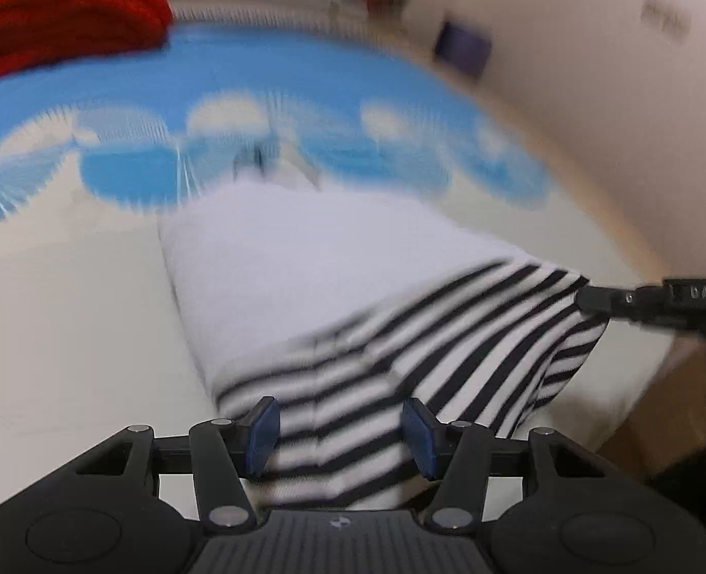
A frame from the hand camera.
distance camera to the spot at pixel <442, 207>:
48 cm
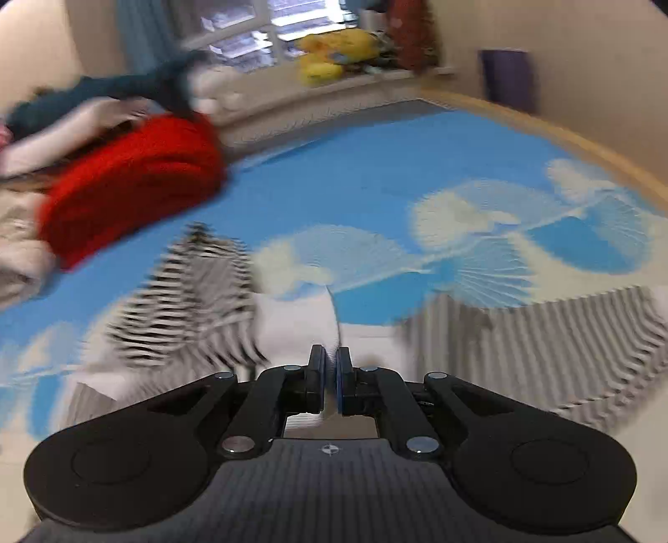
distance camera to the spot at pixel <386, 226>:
46 cm
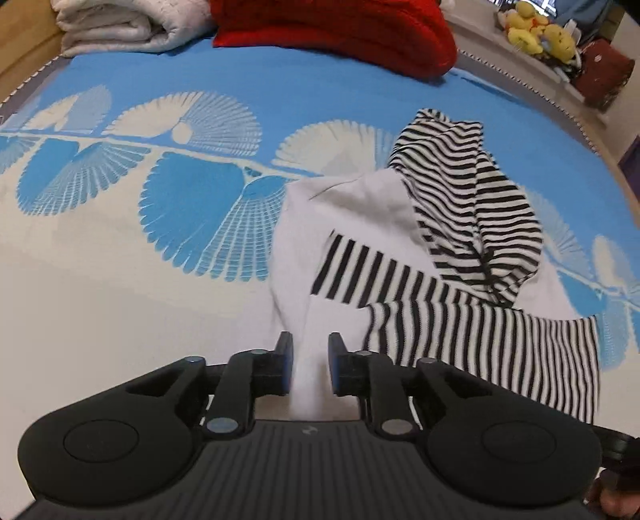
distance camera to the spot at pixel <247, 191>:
33 cm
